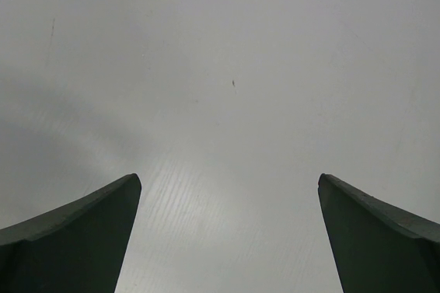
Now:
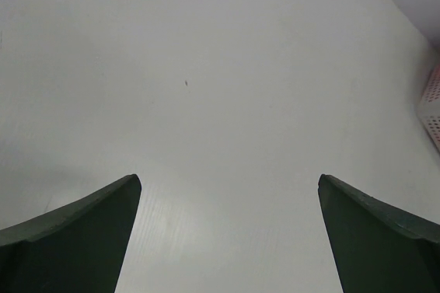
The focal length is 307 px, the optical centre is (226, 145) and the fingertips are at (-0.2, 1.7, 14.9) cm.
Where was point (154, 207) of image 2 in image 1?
[186, 200]
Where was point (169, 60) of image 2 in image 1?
[217, 57]
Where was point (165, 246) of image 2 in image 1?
[193, 240]
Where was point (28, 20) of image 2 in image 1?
[81, 8]
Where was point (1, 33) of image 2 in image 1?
[53, 20]
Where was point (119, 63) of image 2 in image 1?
[167, 57]
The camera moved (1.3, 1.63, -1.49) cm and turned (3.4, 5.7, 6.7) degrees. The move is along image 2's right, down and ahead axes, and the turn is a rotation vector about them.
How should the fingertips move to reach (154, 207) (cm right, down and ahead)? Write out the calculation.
Same point in image 1: (186, 200)
Lens distortion: small
Corrected for the turn = (186, 200) rotated by (-3.4, -5.7, -6.7) degrees = (162, 226)
Disparity in y = 226 - 207 = 19 px
Pixels from centre = 226 - 145 = 81 px
Depth = (focal length * move down - pixels from centre * move ahead) / disparity = (307 * 1.63 - 81 * (-1.49)) / 19 = (500.41 - (-120.69)) / 19 = 621.1 / 19 = 32.7 cm
Right of the camera = (x - centre x) * depth / focal length = (154 - 226) * 32.7 / 307 = -7.7 cm
Down from the camera = (y - centre y) * depth / focal length = (207 - 145) * 32.7 / 307 = 6.6 cm
Offset = (right, down, depth) - fingertips = (-7.7, 6.6, 32.7) - (-0.2, 1.7, 14.9) = (-7.5, 4.9, 17.8) cm
Would the fingertips close on that exact spot? no
